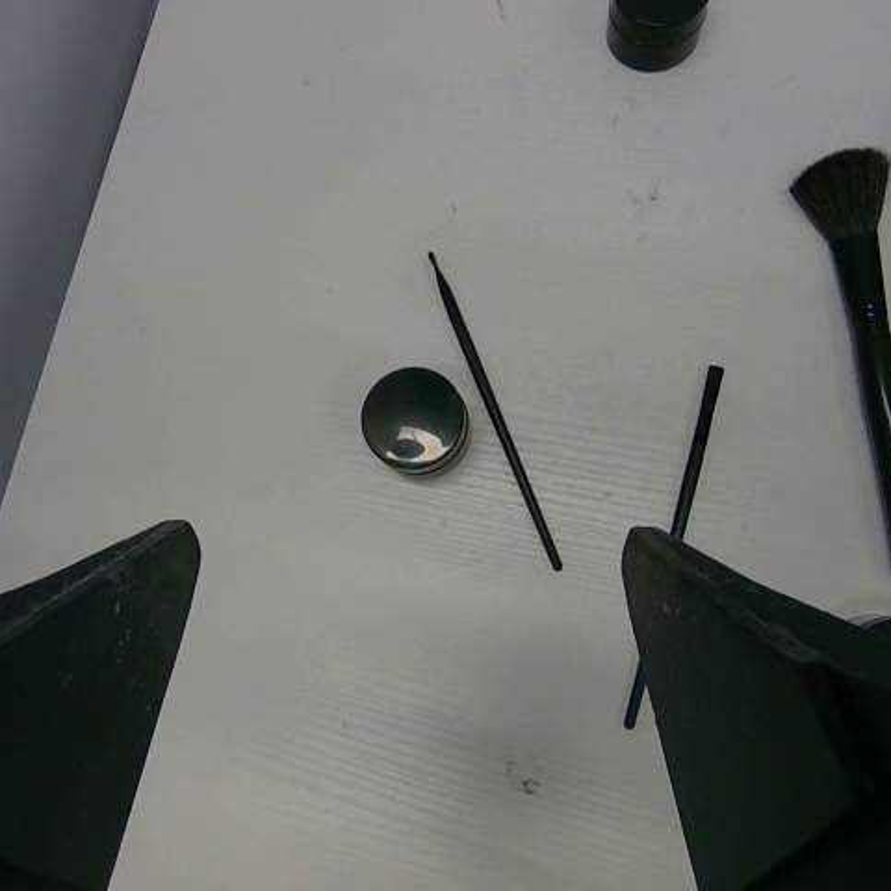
> Tell me the distance between the camera and the thin black stick at (446, 292).
1. 34.8cm 2. 16.4cm
1. 34.8cm
> How far are the fingers' ends from the big black brush at (841, 186)?
1. 28.5cm 2. 18.2cm 3. 7.4cm 4. 11.7cm
1. 28.5cm
> Gripper pointing at the thin black stick at (446, 292) with under 5cm of offset from its axis?
1. Yes 2. No
2. No
